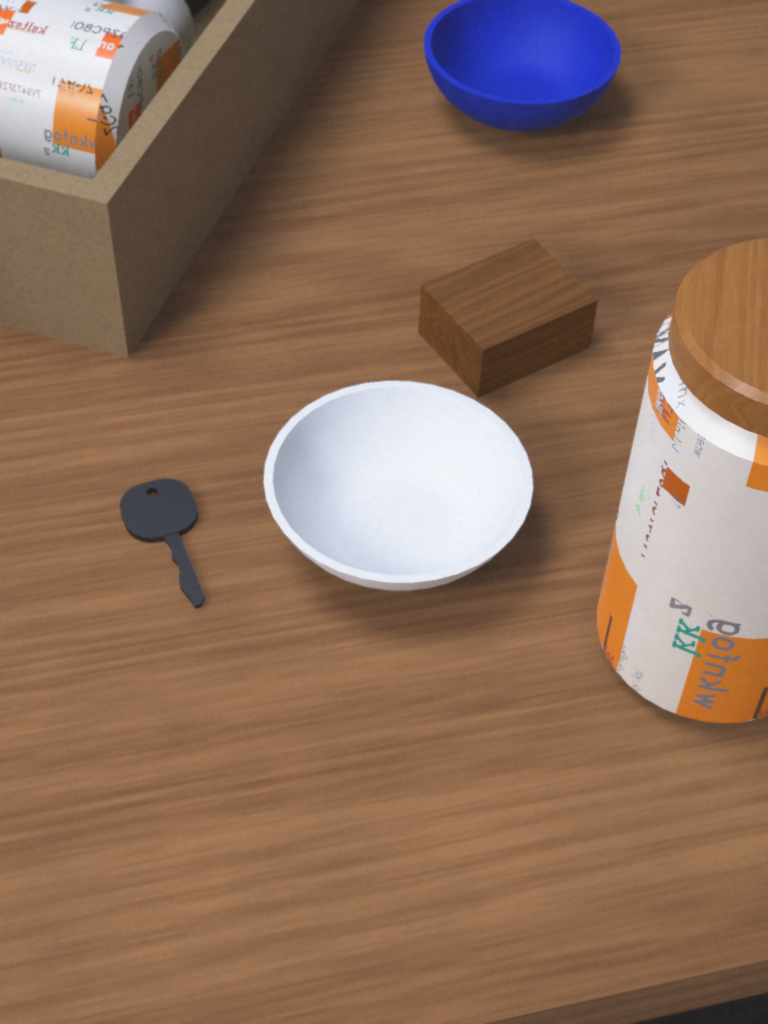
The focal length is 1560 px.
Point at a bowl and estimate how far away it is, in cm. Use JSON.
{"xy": [398, 484], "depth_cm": 55.9}
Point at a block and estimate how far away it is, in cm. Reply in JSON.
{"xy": [506, 317], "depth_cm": 58.7}
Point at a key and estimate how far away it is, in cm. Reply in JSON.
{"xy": [164, 524], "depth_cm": 54.6}
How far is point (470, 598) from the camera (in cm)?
53.2
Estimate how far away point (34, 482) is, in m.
0.561
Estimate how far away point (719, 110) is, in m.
0.718
